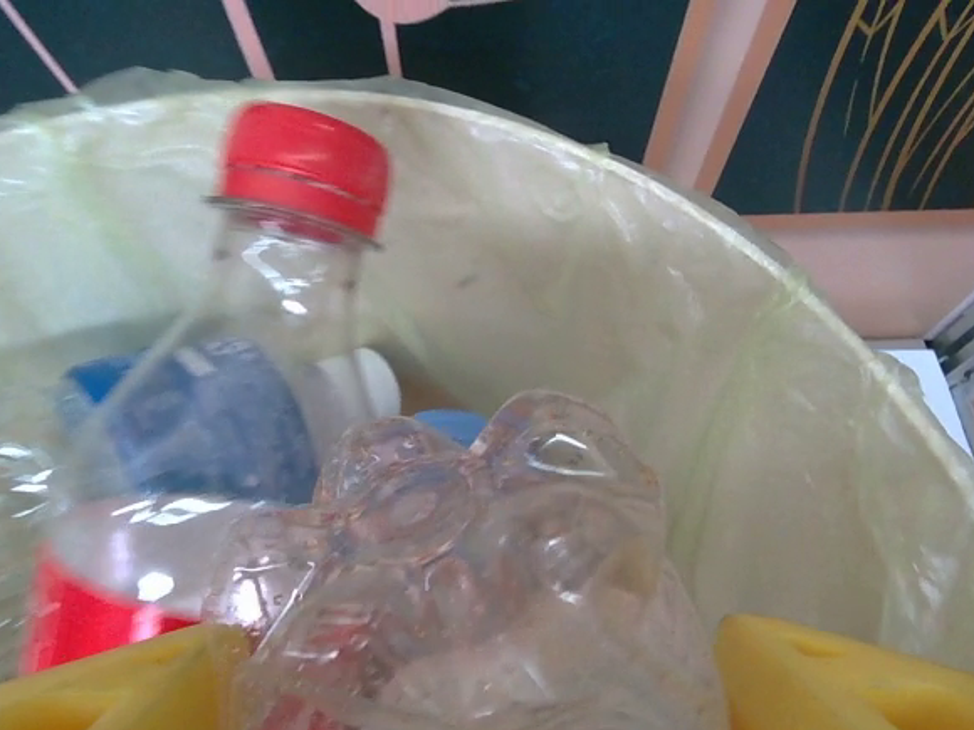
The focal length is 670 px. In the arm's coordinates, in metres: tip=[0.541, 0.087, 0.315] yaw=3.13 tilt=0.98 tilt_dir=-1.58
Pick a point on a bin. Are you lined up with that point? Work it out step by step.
Bin: at (541, 260)
Spot straight below the gripper: (482, 654)
Offset right in the picture ≈ 0.016 m
Offset up in the picture ≈ 0.093 m
Picture right, in the arm's axes = (cos(yaw), sin(yaw)) = (cos(3.13), sin(3.13)) = (-1.000, 0.012)
Picture up, in the arm's axes = (-sin(yaw), cos(yaw)) = (-0.012, -1.000)
Move = offset right × picture right + offset up × picture up = 0.016 × (-1.000, 0.012) + 0.093 × (-0.012, -1.000) = (-0.017, -0.093) m
New position = tip + move = (0.541, 0.087) + (-0.017, -0.093) = (0.524, -0.006) m
Length of the move = √((-0.017)² + (-0.093)²) = 0.095 m
Lined up (within 0.02 m)? 0.095 ≥ 0.02, so no
